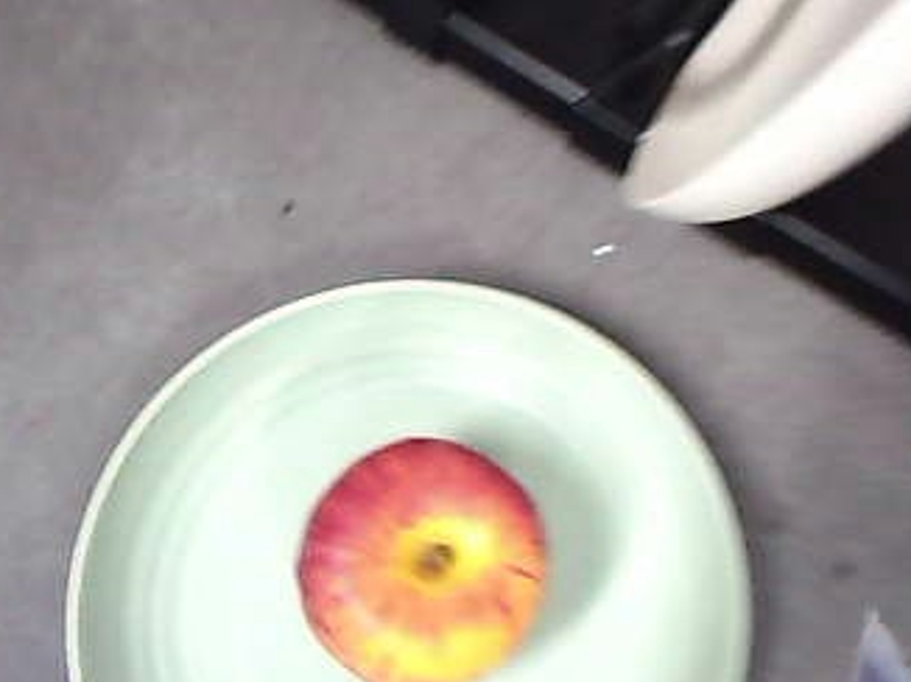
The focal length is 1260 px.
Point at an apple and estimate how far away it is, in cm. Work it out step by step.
Location: (426, 543)
Edge pixels: (333, 655), (509, 479)
Size in pixels = sqrt((509 - 333)^2 + (655 - 479)^2) = 249 px
Physical size: about 6.6 cm
Depth = focal length * physical size / size in pixels = 1260 * 6.6 / 249 = 33.4 cm
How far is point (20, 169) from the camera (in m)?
0.435
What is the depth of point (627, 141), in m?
0.402
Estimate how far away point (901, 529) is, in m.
0.391
